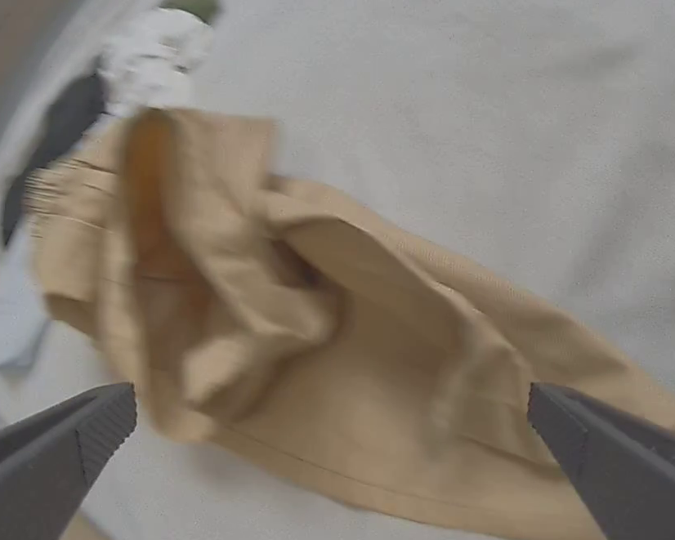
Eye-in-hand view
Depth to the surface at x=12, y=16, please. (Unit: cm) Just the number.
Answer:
73.9
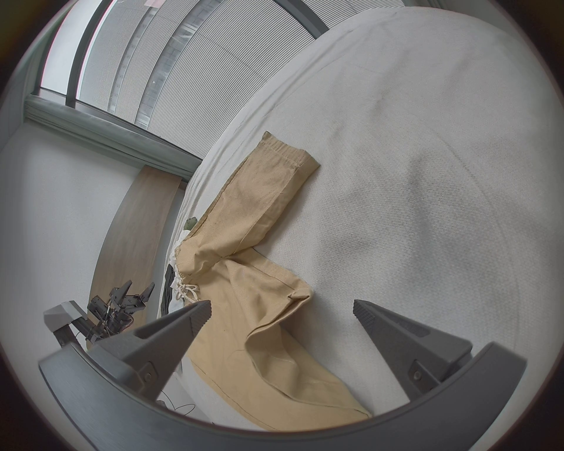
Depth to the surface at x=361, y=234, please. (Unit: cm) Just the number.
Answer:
11.5
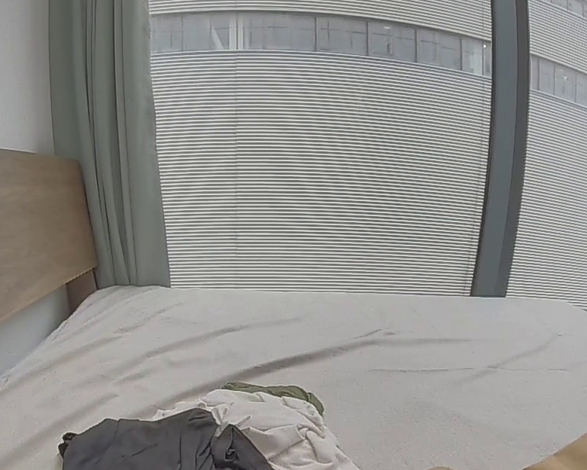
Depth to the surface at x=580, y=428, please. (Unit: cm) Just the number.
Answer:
57.0
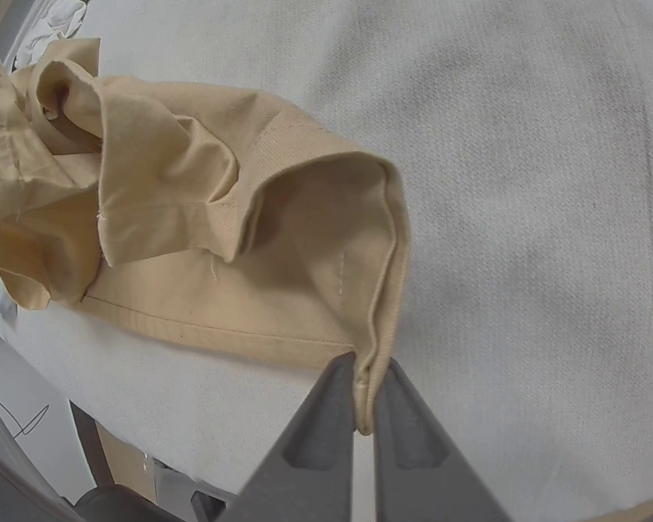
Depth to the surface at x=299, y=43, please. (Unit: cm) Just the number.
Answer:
14.2
